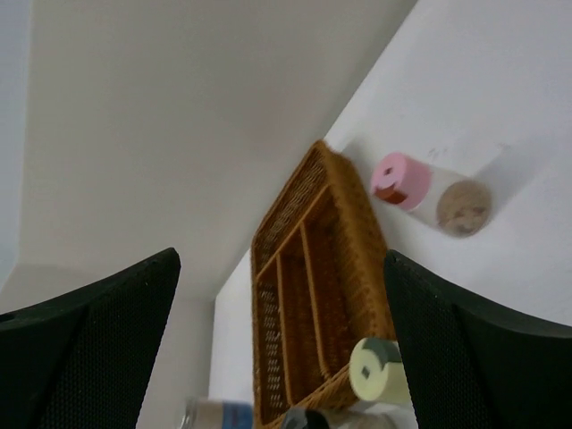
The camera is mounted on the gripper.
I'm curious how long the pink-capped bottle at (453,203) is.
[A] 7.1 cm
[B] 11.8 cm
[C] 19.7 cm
B

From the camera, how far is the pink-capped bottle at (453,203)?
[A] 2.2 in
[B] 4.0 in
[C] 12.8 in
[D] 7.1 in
C

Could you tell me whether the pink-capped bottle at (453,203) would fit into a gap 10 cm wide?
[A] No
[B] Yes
B

